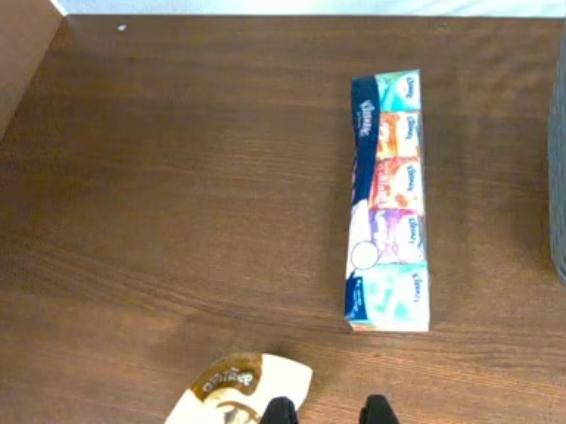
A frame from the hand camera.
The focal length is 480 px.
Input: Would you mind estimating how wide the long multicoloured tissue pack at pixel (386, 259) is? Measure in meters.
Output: 0.067 meters
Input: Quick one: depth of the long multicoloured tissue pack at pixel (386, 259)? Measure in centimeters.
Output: 42.9 centimeters
